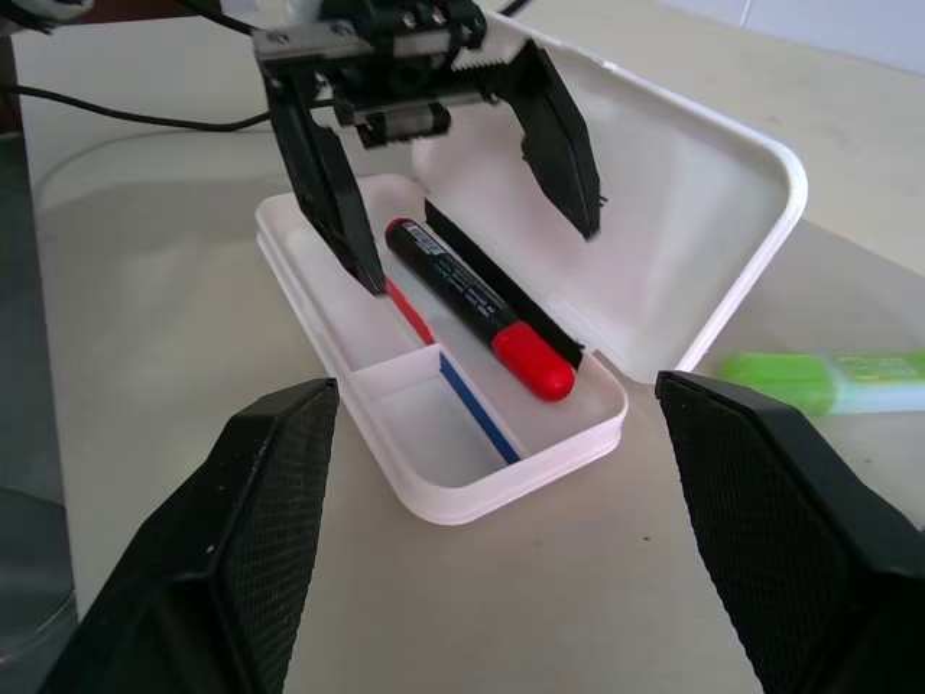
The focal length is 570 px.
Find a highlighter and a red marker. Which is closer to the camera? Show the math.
Highlighter: pixel (831, 380), depth ≈ 22.1 cm
Red marker: pixel (477, 307), depth ≈ 25.4 cm
Comparison: 22.1 < 25.4
Closer to the camera: highlighter
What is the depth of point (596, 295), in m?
0.242
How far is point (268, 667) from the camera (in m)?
0.066
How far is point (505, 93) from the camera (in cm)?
23.3
